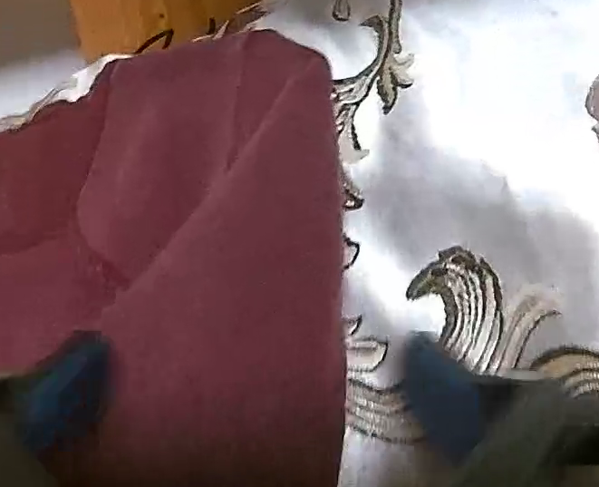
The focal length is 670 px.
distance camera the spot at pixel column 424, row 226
Approx. 17.7 centimetres.
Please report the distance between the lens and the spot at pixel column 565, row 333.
Approx. 14.0 centimetres.
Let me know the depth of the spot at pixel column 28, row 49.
Approx. 35.8 centimetres.
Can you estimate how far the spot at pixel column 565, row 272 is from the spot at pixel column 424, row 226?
Approx. 4.3 centimetres.
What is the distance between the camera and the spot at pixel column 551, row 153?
Approx. 16.2 centimetres.
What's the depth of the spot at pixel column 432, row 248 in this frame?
Approx. 17.3 centimetres.
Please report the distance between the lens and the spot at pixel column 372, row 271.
Approx. 18.2 centimetres.
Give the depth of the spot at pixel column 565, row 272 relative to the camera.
Approx. 14.7 centimetres.
